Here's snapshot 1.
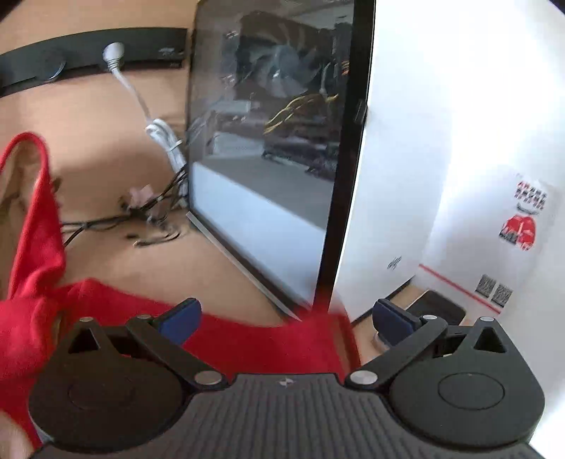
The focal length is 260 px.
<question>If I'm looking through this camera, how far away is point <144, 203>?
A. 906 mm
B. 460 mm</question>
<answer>B. 460 mm</answer>
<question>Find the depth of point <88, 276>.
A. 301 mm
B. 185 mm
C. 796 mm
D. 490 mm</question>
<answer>A. 301 mm</answer>
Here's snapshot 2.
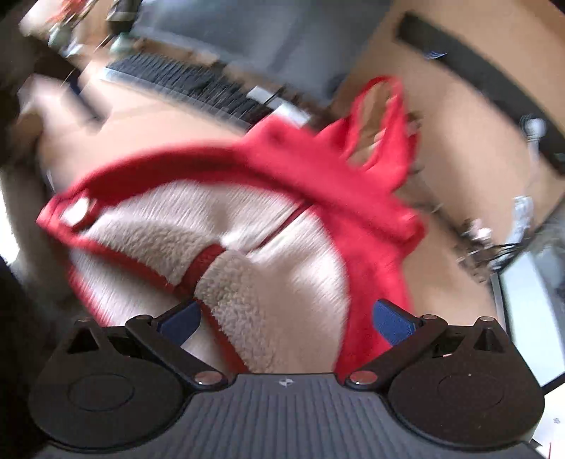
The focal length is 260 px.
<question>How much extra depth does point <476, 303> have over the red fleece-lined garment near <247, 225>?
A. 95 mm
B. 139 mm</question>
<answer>A. 95 mm</answer>
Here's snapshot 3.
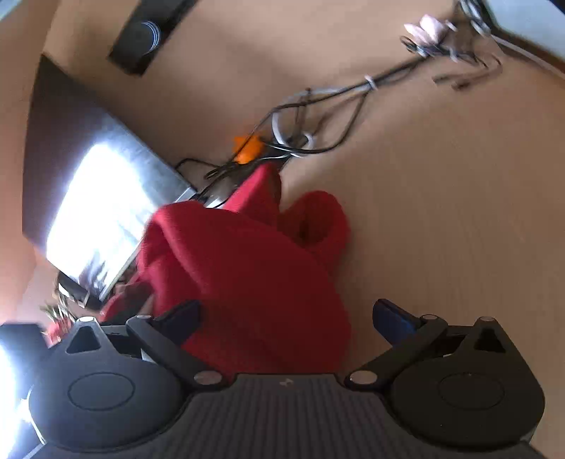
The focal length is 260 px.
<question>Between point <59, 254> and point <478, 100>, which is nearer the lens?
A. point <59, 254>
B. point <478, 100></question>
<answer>B. point <478, 100></answer>
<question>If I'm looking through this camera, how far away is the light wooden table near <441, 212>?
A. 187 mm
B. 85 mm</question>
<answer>A. 187 mm</answer>
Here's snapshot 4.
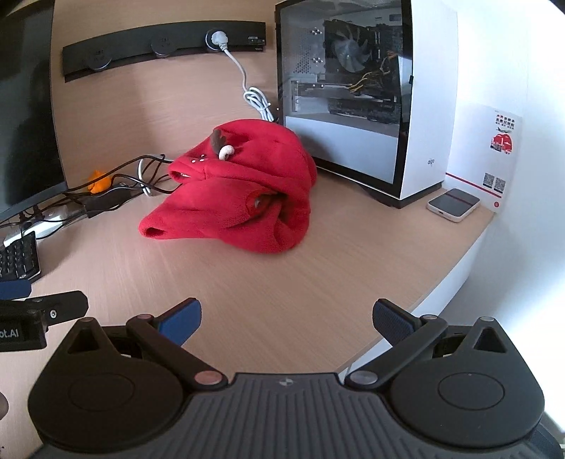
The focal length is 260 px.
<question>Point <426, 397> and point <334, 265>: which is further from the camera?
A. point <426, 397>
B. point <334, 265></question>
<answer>B. point <334, 265></answer>
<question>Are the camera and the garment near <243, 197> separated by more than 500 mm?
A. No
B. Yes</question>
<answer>A. No</answer>
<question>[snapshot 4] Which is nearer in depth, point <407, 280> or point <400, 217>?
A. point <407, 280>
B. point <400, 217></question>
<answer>A. point <407, 280></answer>
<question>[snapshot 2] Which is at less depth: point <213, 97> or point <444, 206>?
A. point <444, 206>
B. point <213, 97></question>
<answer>B. point <213, 97></answer>
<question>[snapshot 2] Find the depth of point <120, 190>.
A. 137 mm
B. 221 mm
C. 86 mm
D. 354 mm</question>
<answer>B. 221 mm</answer>
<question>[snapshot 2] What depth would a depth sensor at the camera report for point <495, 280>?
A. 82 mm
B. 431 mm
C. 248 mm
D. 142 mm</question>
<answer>B. 431 mm</answer>
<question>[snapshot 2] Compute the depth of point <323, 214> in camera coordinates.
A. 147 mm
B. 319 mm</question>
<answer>B. 319 mm</answer>
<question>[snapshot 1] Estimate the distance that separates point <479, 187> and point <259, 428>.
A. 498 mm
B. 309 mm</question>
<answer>B. 309 mm</answer>
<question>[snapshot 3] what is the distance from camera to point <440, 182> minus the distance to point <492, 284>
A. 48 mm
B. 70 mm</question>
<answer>B. 70 mm</answer>
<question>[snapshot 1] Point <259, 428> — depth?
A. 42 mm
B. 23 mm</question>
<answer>A. 42 mm</answer>
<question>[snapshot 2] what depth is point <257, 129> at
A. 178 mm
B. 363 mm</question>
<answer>B. 363 mm</answer>
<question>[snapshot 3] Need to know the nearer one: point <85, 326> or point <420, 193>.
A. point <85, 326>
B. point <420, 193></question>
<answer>A. point <85, 326></answer>
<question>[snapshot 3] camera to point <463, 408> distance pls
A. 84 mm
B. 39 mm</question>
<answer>B. 39 mm</answer>
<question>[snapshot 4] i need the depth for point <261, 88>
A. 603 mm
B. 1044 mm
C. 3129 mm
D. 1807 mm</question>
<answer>A. 603 mm</answer>
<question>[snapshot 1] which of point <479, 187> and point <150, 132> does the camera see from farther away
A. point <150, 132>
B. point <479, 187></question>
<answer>A. point <150, 132></answer>
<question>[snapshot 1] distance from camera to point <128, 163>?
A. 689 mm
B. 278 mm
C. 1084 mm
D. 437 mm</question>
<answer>D. 437 mm</answer>
